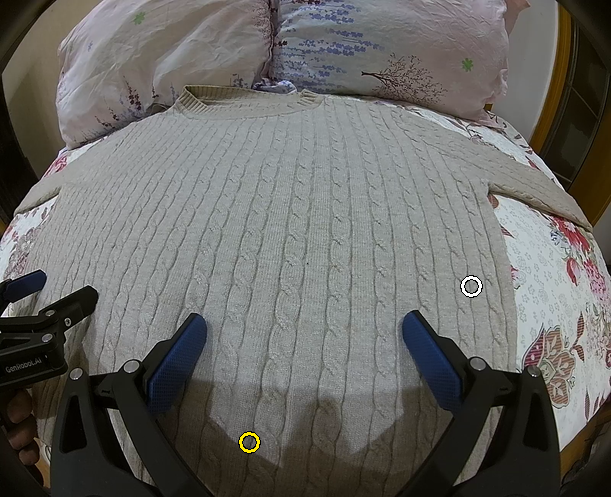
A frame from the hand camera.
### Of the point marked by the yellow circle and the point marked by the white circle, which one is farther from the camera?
point marked by the white circle

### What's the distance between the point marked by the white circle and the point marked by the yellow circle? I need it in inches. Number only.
5.9

